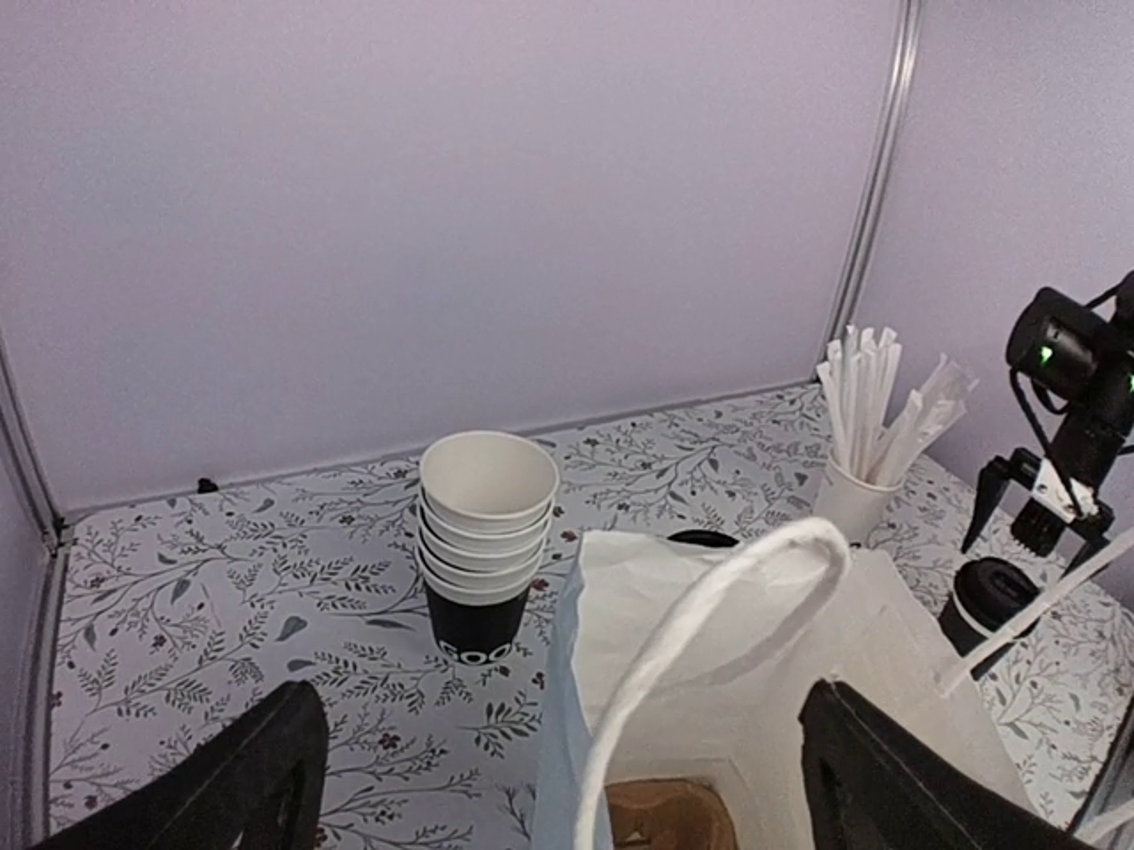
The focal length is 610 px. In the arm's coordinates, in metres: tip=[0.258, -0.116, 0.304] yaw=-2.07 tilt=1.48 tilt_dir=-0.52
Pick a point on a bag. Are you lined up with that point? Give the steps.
Bag: pixel (780, 657)
Spot straight below the gripper: below the picture
Error right in the picture ≈ 0.113 m
Error up in the picture ≈ 0.100 m
Picture right, in the arm's axes = (cos(yaw), sin(yaw)) = (cos(-2.07), sin(-2.07)) = (-0.479, -0.878)
Picture up, in the arm's axes = (-sin(yaw), cos(yaw)) = (0.878, -0.479)
Move = error right * picture right + error up * picture up = 0.113 * (-0.479, -0.878) + 0.100 * (0.878, -0.479) = (0.034, -0.147) m
New position = tip + move = (0.258, -0.116) + (0.034, -0.147) = (0.292, -0.263) m
Length of the move = sqrt(0.034^2 + (-0.147)^2) = 0.151 m
Lined up (within 0.02 m)? 0.151 >= 0.02, so no
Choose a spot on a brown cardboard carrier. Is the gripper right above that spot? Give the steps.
Brown cardboard carrier: pixel (665, 817)
Spot straight below the gripper: below the picture
Error right in the picture ≈ 0.100 m
Error up in the picture ≈ 0.090 m
Picture right, in the arm's axes = (cos(yaw), sin(yaw)) = (cos(-2.07), sin(-2.07)) = (-0.479, -0.878)
Picture up, in the arm's axes = (-sin(yaw), cos(yaw)) = (0.878, -0.479)
Move = error right * picture right + error up * picture up = 0.100 * (-0.479, -0.878) + 0.090 * (0.878, -0.479) = (0.031, -0.131) m
New position = tip + move = (0.258, -0.116) + (0.031, -0.131) = (0.289, -0.247) m
Length of the move = sqrt(0.031^2 + (-0.131)^2) = 0.135 m
Lined up (within 0.02 m)? 0.135 >= 0.02, so no
